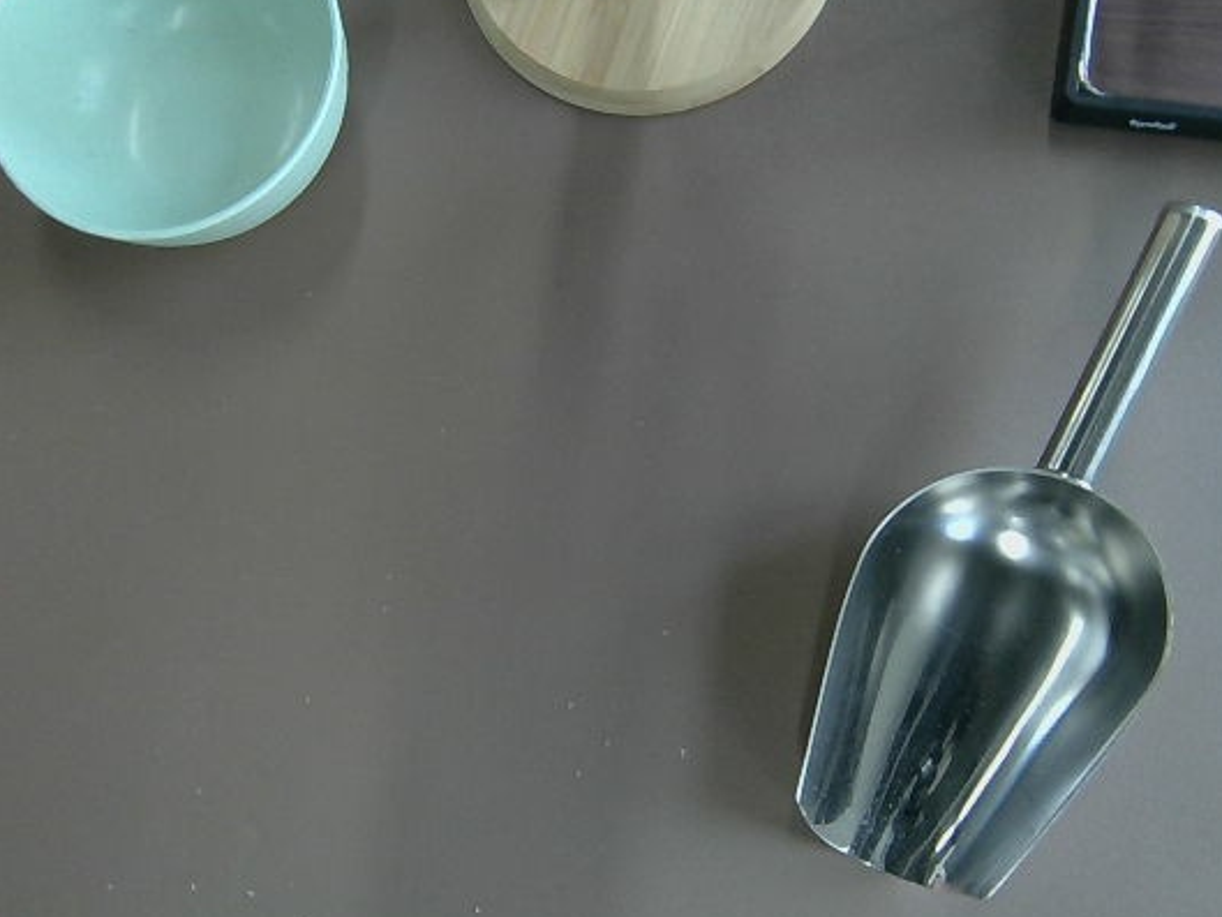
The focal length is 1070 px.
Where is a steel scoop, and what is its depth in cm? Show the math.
Position in the image: (996, 668)
Opposite edges: (943, 480), (1169, 619)
Apparent span = √((1169 - 943)² + (619 - 480)²) = 265 px
True span ≈ 7.9 cm
Depth = focal length × true span / apparent span = 1070 × 7.9 / 265 = 31.9 cm
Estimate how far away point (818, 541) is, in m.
0.387
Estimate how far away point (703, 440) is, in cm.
39.6
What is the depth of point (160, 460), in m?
0.417
